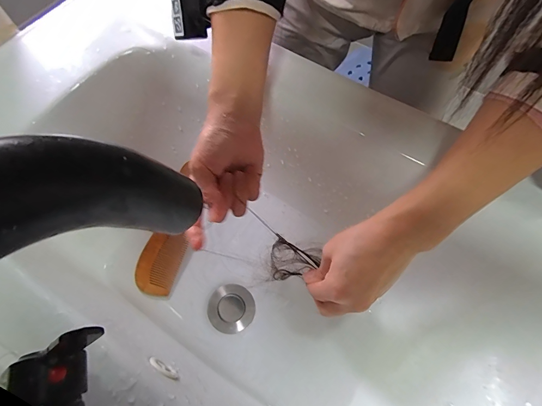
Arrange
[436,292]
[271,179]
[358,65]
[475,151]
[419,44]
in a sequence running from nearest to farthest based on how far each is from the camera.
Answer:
[475,151]
[436,292]
[271,179]
[419,44]
[358,65]

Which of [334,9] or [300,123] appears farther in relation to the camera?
[334,9]

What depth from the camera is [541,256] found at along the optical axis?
31.3cm

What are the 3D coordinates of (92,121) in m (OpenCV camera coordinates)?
(-0.224, -0.102, 0.396)

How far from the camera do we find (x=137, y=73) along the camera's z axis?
41.2 centimetres

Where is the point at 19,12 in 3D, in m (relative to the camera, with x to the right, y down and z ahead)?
(-0.552, -0.418, 0.691)

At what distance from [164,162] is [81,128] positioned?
0.343 feet

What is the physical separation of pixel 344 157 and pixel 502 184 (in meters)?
0.16

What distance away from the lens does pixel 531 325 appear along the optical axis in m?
0.30

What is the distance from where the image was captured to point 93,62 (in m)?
0.39

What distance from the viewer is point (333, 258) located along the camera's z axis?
29.8cm

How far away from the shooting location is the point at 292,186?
420mm

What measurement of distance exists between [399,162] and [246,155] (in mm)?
165

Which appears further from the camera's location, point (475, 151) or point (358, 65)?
point (358, 65)

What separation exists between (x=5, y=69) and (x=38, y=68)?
3.6 centimetres

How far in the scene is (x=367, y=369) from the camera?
34.6 centimetres

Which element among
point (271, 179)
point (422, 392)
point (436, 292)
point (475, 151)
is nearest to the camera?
point (475, 151)

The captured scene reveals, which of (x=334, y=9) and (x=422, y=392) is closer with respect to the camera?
(x=422, y=392)

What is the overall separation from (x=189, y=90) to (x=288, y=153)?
16.0 centimetres

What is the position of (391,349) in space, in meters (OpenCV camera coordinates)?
(0.131, 0.159, 0.349)

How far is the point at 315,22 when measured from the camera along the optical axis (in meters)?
0.48

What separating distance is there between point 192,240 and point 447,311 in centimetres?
27.8

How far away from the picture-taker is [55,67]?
0.38 metres
